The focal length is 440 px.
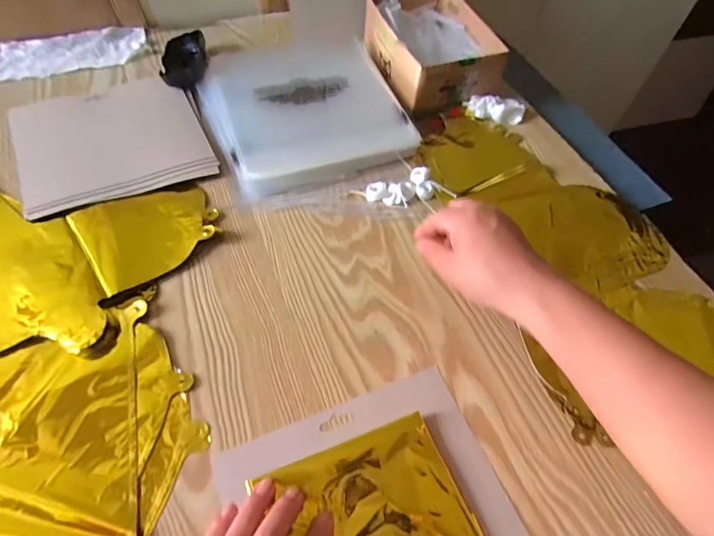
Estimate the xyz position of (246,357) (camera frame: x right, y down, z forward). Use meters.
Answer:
(-0.095, 0.077, 0.377)

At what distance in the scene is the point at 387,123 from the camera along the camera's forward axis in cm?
52.7

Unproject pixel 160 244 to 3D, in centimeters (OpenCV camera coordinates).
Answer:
(-19.4, -2.3, 43.3)

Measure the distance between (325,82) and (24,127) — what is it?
370mm

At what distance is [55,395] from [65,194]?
229 millimetres

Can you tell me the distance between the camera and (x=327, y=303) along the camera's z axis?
0.411 meters

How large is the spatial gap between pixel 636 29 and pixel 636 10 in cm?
5.2

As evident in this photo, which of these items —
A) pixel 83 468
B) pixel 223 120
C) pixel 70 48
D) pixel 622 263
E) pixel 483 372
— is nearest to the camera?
pixel 83 468

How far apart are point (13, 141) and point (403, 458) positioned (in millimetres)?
558

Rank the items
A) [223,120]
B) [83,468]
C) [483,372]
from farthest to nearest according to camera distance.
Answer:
[223,120] → [483,372] → [83,468]

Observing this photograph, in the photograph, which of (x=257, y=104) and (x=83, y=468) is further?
(x=257, y=104)

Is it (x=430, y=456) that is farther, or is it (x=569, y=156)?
(x=569, y=156)

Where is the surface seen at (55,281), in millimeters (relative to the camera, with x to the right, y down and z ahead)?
(-275, 13, 399)

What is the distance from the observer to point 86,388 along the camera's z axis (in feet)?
1.151

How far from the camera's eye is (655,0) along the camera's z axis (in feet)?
4.142

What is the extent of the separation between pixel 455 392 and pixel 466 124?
0.350m

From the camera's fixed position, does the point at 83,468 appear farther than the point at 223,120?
No

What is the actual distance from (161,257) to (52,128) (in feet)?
0.849

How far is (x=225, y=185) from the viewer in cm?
48.8

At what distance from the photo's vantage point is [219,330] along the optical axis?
0.391 metres

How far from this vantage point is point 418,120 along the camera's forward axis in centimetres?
56.7

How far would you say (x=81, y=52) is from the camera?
2.037 ft

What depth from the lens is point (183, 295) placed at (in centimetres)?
41.0
